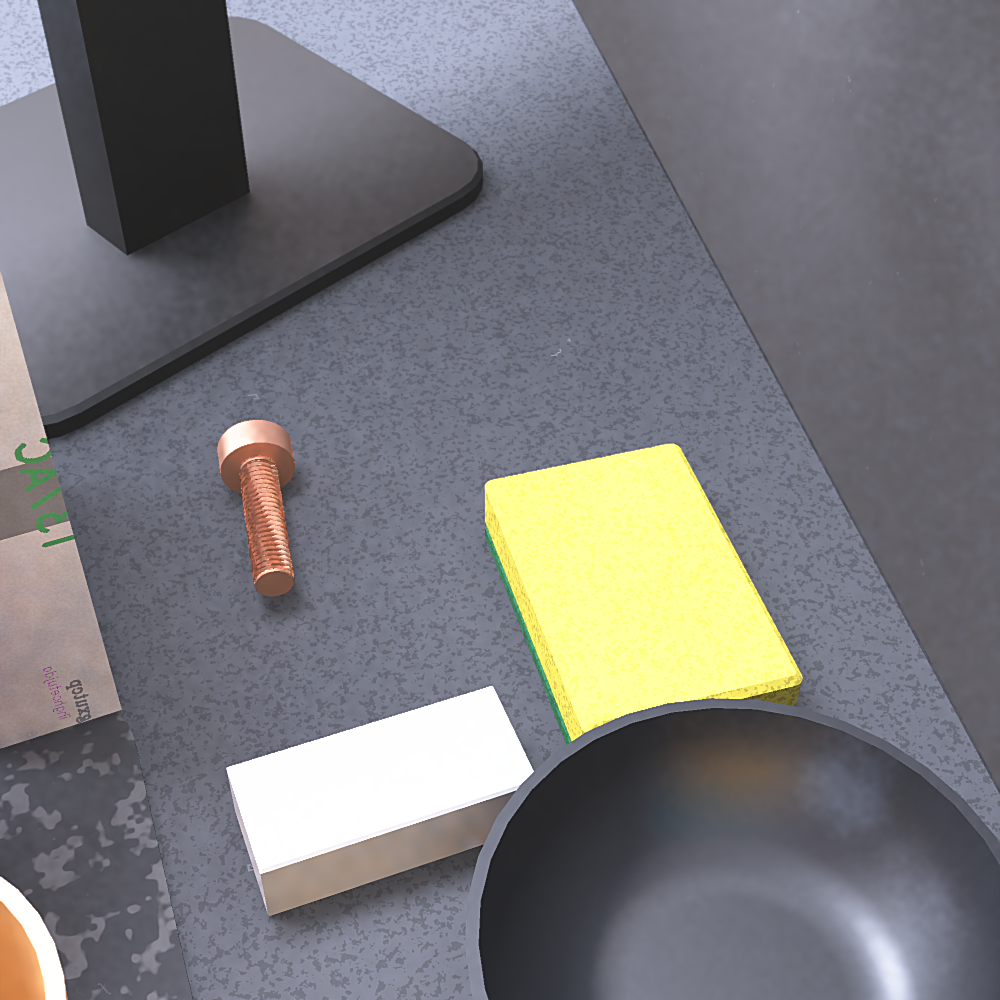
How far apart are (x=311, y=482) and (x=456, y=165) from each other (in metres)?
0.165

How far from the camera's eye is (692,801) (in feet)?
1.298

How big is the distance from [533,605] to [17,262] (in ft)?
0.799

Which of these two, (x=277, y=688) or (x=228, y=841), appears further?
(x=277, y=688)

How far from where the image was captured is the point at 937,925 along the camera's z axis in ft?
1.218

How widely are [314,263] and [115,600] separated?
15.4cm

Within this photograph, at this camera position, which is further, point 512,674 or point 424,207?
point 424,207

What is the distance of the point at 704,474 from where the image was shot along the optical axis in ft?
1.625

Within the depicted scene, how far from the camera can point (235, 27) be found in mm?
662

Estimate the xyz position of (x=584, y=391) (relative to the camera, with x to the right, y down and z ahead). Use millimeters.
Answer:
(28, -36, 521)

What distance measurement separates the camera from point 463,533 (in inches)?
18.77

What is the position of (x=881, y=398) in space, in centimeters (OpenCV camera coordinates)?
(19.5, -5.2, 80.1)

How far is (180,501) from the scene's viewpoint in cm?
48.5

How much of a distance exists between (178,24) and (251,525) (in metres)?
0.177

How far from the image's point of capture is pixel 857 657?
1.461 ft

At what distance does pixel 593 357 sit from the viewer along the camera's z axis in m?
0.533
